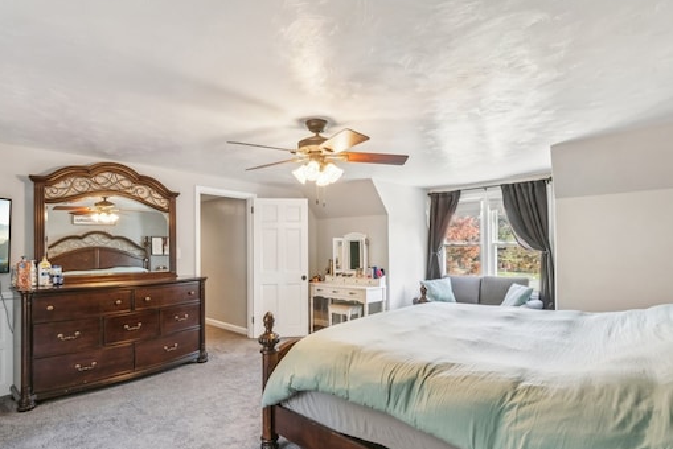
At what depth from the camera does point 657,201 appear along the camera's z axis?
3.46 metres

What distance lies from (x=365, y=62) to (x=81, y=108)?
6.40ft

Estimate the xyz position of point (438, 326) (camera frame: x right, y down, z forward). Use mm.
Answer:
(735, 745, 2662)

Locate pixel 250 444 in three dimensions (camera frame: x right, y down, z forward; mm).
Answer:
(-583, 1490, 2443)

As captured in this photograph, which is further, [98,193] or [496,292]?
[496,292]

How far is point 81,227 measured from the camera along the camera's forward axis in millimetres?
3683

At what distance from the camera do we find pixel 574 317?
9.37 feet

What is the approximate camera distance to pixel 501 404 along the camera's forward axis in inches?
57.6

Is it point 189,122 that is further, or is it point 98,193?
point 98,193

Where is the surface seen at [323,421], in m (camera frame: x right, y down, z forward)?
(-0.08, 1.13, 2.07)

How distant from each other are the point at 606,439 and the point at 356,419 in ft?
3.58

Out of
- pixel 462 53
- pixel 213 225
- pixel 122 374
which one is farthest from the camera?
pixel 213 225

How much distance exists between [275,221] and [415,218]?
222cm

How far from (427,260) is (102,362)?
181 inches

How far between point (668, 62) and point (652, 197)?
202 cm

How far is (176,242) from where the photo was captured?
4.41 meters

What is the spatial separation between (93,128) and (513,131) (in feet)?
11.0

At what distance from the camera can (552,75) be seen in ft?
6.86

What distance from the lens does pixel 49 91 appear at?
86.1 inches

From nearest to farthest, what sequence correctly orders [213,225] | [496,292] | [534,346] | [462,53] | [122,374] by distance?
1. [462,53]
2. [534,346]
3. [122,374]
4. [496,292]
5. [213,225]

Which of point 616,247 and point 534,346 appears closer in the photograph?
point 534,346

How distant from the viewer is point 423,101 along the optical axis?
95.0 inches

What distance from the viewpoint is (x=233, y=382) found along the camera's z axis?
3579 millimetres
